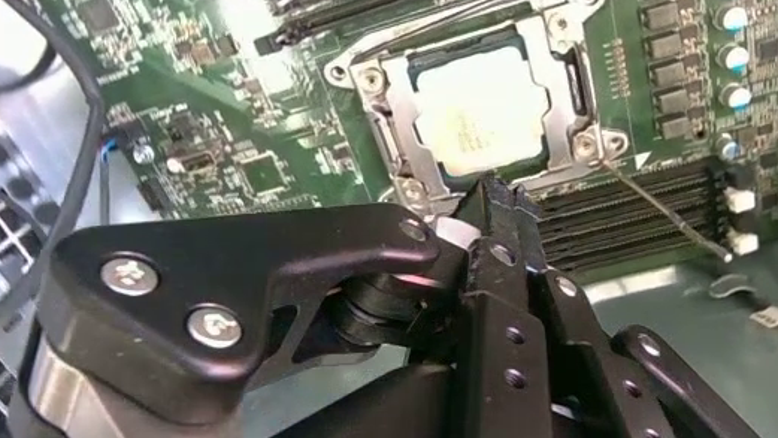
depth to the pale silvery-grey cpu seen at column 483, row 117:
21.8 cm
width across the pale silvery-grey cpu seen at column 483, row 117:
4.9 cm
measured distance the green motherboard seen at column 160, row 85 to the shiny silver cpu cover seen at column 390, row 129:
8.8 cm
